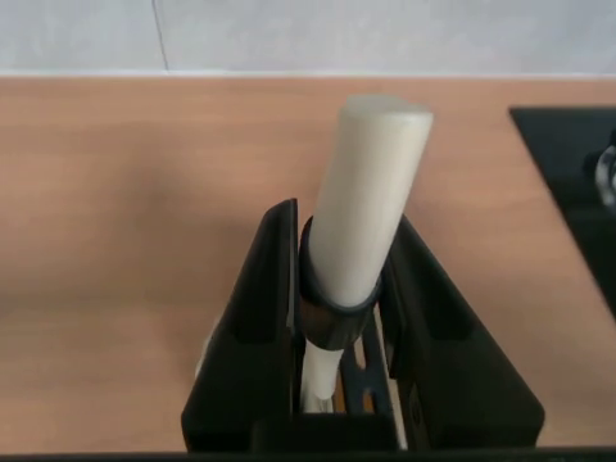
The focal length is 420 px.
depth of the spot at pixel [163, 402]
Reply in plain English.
Maybe 341 mm.
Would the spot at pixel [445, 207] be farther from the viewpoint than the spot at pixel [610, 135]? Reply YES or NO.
NO
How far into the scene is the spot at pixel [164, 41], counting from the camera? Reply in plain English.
That's 513 mm.
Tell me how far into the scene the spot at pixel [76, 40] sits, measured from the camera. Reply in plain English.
It's roughly 497 mm from the lens.
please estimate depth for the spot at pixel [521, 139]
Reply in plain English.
It's about 547 mm away.
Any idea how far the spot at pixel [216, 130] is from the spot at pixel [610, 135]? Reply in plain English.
It comes to 510 mm.
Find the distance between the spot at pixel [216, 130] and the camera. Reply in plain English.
It's 492 mm away.
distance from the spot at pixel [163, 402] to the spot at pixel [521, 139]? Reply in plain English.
Best guess: 518 mm.
